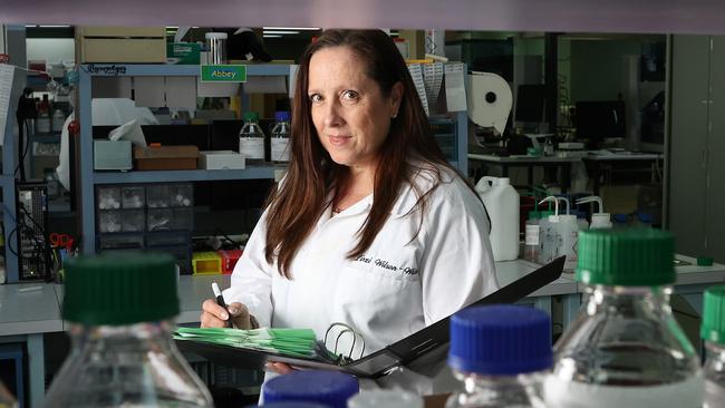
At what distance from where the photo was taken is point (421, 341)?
4.27 ft

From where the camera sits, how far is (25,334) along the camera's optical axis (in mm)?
2871

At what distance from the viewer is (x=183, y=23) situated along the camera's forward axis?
0.85m

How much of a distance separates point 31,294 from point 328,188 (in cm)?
165

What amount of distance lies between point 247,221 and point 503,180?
1.17 metres

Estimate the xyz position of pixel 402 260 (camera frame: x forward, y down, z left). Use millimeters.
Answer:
(1835, 113, -79)

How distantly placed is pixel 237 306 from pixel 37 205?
1928 mm

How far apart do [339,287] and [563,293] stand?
1688 millimetres

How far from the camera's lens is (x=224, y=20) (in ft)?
2.71

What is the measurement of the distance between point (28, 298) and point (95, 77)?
41.0 inches

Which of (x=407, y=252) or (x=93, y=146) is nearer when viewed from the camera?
(x=407, y=252)

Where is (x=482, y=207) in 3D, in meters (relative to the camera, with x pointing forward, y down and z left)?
(1.96, 0.01, -0.26)

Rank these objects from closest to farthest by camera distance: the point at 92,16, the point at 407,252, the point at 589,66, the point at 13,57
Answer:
the point at 92,16 → the point at 407,252 → the point at 13,57 → the point at 589,66

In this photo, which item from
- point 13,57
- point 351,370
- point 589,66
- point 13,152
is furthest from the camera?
point 589,66

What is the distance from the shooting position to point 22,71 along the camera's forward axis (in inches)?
142

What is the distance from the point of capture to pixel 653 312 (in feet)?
1.88

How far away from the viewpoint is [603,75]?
11.2 metres

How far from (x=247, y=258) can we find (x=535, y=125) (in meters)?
8.48

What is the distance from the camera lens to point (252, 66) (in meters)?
3.67

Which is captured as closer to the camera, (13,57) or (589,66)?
(13,57)

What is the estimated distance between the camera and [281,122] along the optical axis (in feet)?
12.4

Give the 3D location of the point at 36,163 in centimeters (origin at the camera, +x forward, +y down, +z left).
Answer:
(903, -40, 321)

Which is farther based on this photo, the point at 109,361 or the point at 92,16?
the point at 92,16
